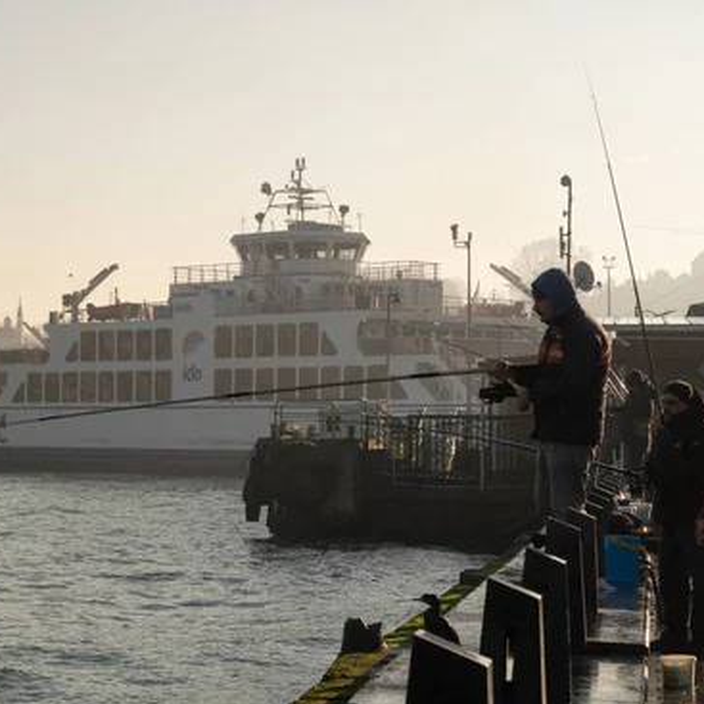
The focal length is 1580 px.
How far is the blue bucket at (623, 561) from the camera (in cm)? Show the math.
Endpoints: (623, 534), (623, 587)
True size ~ 37.3 cm
Size in pixels = 587 - 534 = 53 px
Depth = focal length * true size / size in pixels = 1580 * 37.3 / 53 = 1112.0 cm
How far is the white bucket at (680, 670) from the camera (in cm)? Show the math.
Endpoints: (660, 671), (695, 671)
True size ~ 16.9 cm
Size in pixels = 695 - 660 = 35 px
Depth = focal length * true size / size in pixels = 1580 * 16.9 / 35 = 762.9 cm
